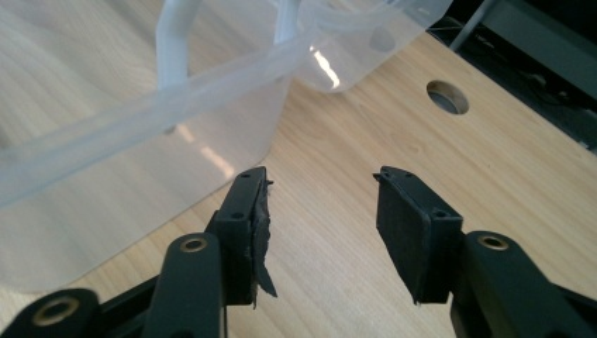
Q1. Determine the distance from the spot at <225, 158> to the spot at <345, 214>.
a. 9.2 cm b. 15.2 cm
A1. a. 9.2 cm

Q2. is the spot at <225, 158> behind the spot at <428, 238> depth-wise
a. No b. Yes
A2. b. Yes

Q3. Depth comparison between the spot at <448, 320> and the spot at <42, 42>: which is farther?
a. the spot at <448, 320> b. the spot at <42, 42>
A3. b. the spot at <42, 42>

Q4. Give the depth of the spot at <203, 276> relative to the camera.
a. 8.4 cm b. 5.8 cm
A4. b. 5.8 cm

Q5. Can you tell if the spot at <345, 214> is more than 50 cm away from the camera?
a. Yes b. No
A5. b. No

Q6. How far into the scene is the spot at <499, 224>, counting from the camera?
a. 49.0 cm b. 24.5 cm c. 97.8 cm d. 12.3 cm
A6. b. 24.5 cm

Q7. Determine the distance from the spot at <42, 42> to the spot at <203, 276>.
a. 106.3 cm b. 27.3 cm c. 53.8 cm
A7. b. 27.3 cm

